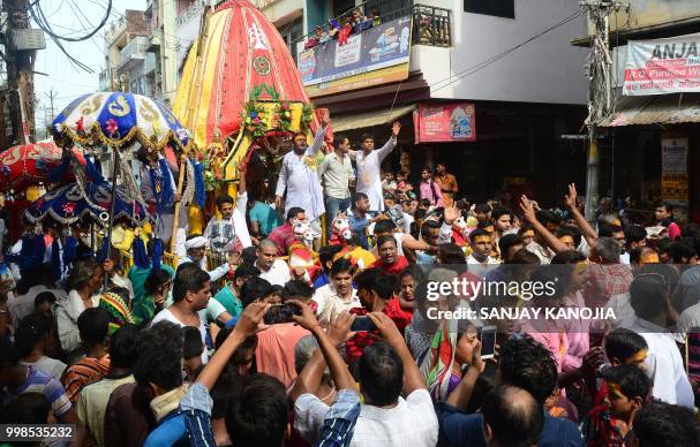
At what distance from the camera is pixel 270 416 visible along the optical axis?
2.21m

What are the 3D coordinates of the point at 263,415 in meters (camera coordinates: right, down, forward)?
(-0.31, 0.69, 2.21)

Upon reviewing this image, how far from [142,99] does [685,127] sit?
1013 cm

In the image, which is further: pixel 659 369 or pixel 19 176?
pixel 19 176

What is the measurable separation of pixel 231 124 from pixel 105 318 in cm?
702

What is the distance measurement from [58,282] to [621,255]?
547 cm

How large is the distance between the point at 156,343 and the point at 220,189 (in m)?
6.97

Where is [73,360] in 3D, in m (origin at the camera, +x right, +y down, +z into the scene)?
(-1.98, 0.98, 4.40)

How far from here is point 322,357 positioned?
9.04ft

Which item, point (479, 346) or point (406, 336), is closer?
point (479, 346)

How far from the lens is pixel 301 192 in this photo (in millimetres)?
9108

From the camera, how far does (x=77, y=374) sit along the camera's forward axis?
11.2 feet

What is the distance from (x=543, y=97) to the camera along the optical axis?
53.1ft

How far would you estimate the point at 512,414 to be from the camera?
2212 mm

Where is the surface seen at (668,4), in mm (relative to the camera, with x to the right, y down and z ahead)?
(5913, -4081, 11424)

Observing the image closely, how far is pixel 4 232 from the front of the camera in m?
10.2

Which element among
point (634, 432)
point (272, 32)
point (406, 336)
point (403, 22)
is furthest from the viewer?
point (403, 22)

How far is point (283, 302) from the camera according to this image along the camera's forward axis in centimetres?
414

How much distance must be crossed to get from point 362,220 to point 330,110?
979 centimetres

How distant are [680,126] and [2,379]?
12279mm

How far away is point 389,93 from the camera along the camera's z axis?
15053 mm

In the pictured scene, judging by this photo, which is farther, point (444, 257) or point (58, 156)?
point (58, 156)

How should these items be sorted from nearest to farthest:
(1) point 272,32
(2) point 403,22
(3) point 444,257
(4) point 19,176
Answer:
(3) point 444,257 < (4) point 19,176 < (1) point 272,32 < (2) point 403,22
